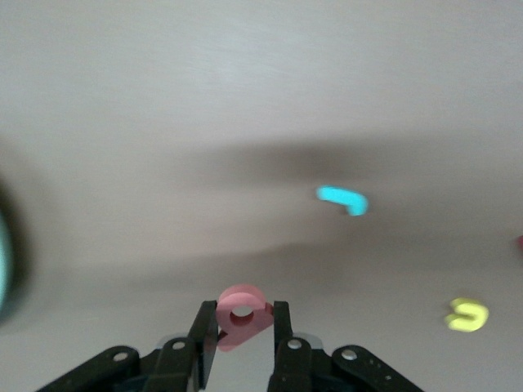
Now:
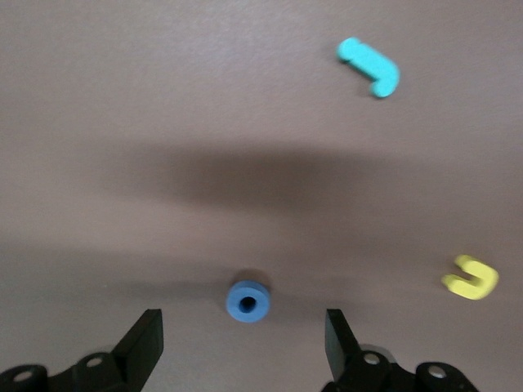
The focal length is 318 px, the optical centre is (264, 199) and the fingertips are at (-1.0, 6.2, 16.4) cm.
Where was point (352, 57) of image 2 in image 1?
[330, 198]
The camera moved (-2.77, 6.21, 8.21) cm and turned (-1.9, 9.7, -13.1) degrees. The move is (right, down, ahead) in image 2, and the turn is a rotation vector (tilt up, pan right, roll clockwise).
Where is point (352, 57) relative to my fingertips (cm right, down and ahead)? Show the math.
Match in image 1: (330, 198)
Lens distortion: small
Without the rotation = (330, 198) rotated by (1.9, -9.7, 13.1) degrees = (275, 196)
Disparity in y = 196 - 57 = 139 px
Pixels from centre = 196 - 199 = -3 px
Depth = (focal length * move down - pixels from centre * move ahead) / disparity = (318 * 6.21 - (-3) * 8.21) / 139 = (1974.78 - (-24.63)) / 139 = 1999.41 / 139 = 14.4 cm
Right of the camera = (x - centre x) * depth / focal length = (352 - 264) * 14.4 / 318 = 4.0 cm
Down from the camera = (y - centre y) * depth / focal length = (57 - 199) * 14.4 / 318 = -6.4 cm
From the fingertips = (right, down, depth) - fingertips = (4.0, -6.4, 14.4) - (-1.0, 6.2, 16.4) = (5.0, -12.6, -2.0) cm
Between the fingers? no
